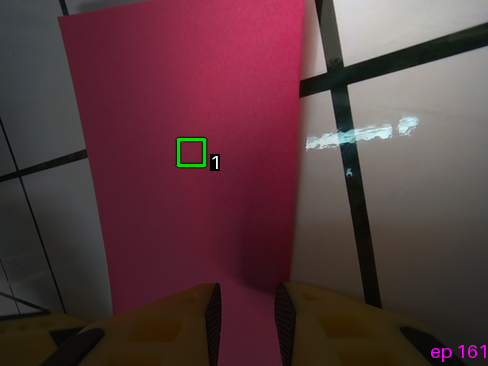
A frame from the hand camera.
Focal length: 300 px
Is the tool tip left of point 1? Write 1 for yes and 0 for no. 0
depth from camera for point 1 0.099 m
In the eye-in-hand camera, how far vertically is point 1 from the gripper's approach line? up: 0.038 m
